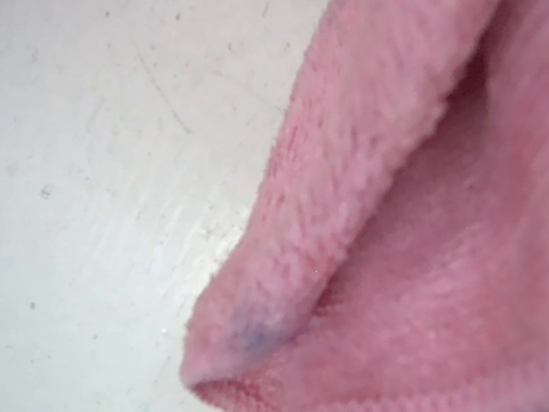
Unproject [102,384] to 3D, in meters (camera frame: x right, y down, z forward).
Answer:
(-0.044, 0.045, 0.145)

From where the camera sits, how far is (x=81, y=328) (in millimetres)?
147

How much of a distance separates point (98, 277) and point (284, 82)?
7.0 cm

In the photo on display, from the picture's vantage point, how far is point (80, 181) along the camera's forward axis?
0.144 meters

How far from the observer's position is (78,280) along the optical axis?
14.7 cm

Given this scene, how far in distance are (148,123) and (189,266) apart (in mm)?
34

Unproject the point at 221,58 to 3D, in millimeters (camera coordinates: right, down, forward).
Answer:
(-11, -32, 124)

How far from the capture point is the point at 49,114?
0.147 m

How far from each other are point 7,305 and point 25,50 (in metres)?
0.066

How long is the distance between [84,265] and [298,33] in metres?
0.080

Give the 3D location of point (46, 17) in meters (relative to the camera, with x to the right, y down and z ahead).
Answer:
(-0.056, -0.045, 0.145)

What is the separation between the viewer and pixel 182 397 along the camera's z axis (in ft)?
0.441

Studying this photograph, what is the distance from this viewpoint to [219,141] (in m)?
0.126

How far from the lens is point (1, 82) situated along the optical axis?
153 millimetres

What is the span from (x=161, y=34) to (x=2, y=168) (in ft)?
0.196

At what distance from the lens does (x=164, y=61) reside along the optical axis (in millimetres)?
131

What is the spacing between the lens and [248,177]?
12.3 centimetres
